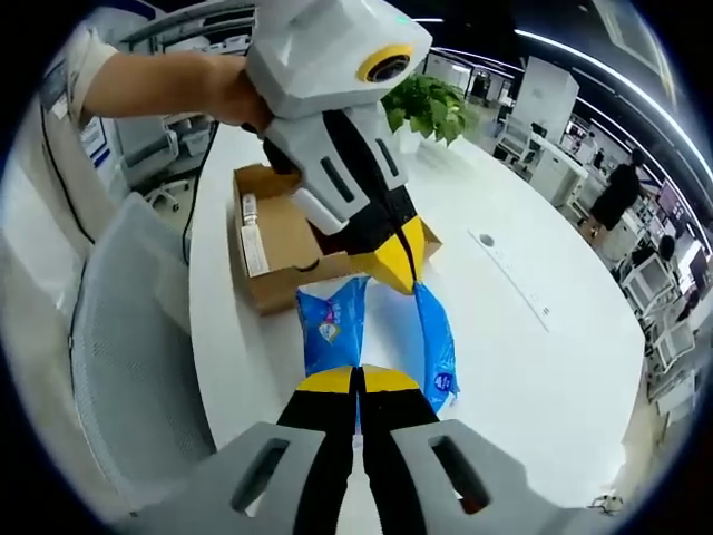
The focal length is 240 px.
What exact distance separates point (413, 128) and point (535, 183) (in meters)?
2.720

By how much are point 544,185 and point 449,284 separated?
9.640 feet

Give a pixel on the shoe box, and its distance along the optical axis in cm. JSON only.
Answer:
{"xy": [279, 240], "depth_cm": 40.7}

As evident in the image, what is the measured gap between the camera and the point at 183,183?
1.751m

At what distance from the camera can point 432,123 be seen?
591 mm

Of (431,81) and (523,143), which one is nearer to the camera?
(431,81)

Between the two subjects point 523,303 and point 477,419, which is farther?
point 523,303

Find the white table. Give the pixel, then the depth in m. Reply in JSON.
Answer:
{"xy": [535, 368], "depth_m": 0.284}

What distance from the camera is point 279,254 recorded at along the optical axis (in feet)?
1.261

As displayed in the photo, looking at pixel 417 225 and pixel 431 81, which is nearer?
pixel 417 225

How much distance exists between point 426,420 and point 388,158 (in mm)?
139

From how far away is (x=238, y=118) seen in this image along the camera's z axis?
10.3 cm

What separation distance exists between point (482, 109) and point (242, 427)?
618.0 centimetres

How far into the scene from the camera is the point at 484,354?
302 millimetres

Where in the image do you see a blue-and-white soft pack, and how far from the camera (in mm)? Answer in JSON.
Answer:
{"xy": [334, 331], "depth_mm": 138}

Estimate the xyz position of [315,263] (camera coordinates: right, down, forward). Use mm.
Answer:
(-49, 0, 277)

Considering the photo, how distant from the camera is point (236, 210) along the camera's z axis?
345 millimetres

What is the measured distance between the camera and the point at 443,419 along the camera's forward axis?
239mm

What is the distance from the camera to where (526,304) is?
37.0cm

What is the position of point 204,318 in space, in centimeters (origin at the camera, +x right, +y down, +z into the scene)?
(-23.0, 8.3, 29.3)
